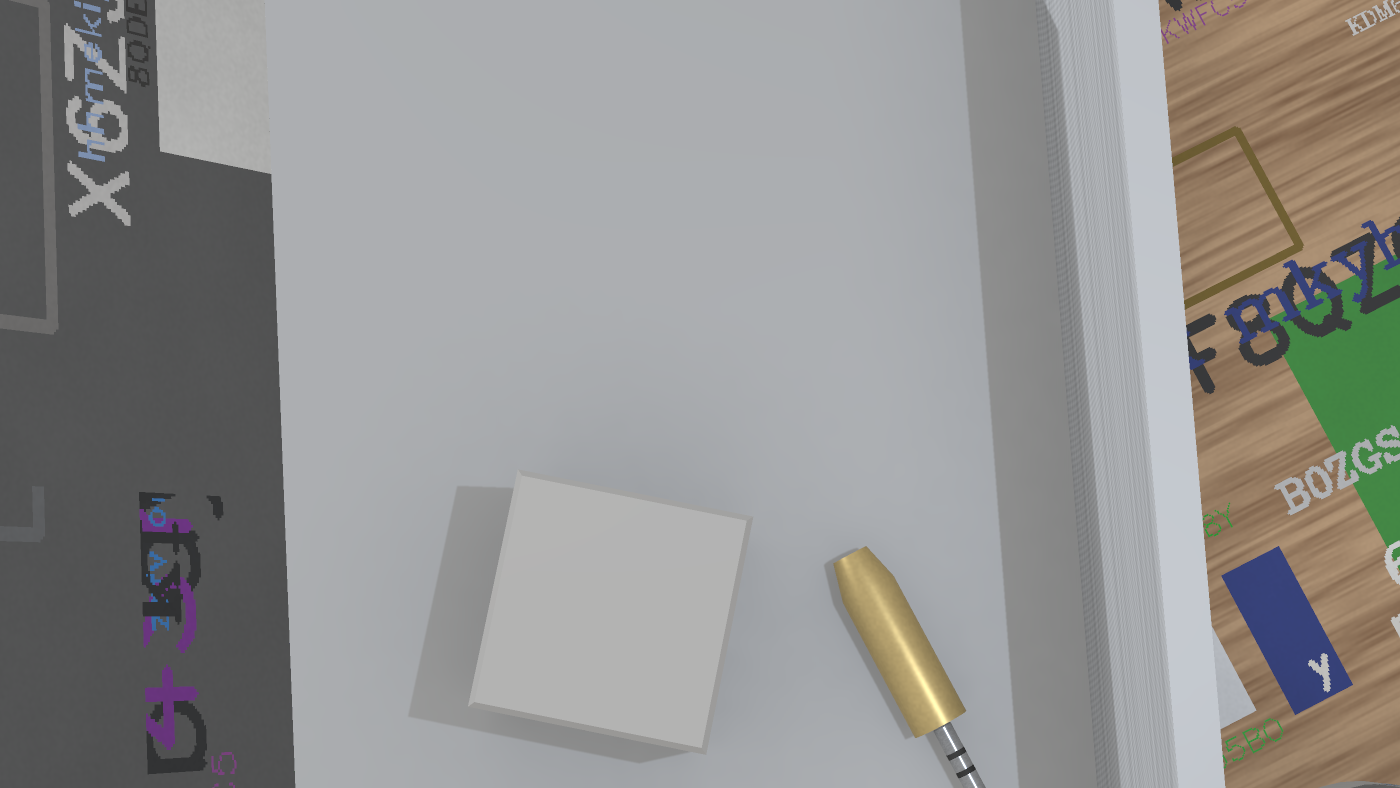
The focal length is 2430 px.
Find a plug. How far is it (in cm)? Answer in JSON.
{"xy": [904, 655], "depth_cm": 42.6}
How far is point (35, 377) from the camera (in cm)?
29.4
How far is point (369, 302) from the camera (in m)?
0.44
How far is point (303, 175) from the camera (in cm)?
44.6
